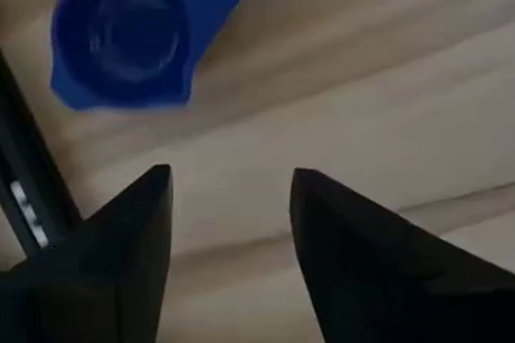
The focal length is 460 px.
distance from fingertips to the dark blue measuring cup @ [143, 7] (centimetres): 8.7
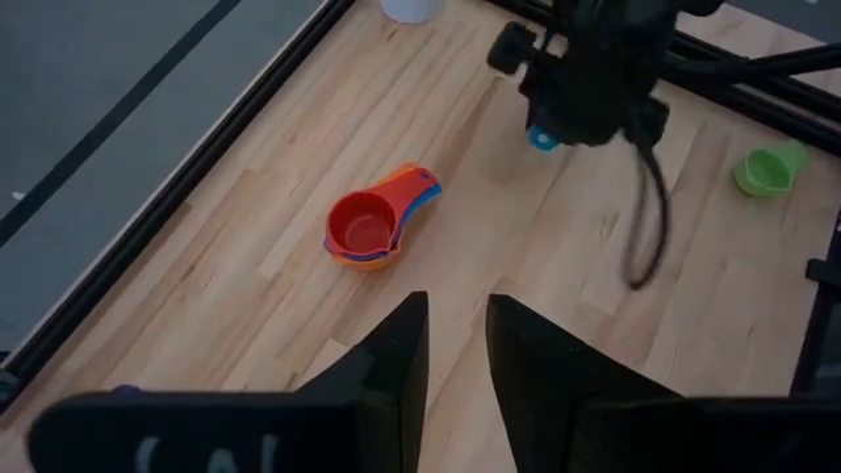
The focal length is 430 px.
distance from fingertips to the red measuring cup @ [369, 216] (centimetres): 38.9
